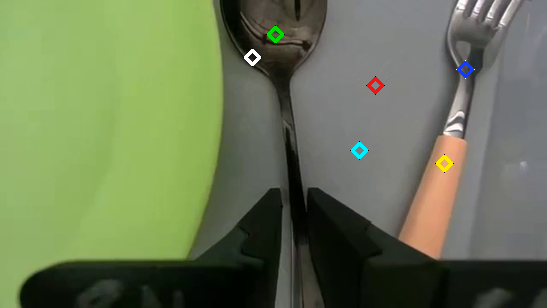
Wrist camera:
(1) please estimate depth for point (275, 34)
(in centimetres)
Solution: 10.8
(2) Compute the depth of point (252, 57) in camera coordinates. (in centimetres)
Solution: 10.9
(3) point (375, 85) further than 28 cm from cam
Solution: no
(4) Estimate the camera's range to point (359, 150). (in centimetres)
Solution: 11.4
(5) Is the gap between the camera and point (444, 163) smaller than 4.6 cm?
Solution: no
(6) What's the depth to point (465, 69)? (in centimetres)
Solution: 11.1
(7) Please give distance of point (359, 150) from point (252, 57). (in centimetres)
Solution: 5.7
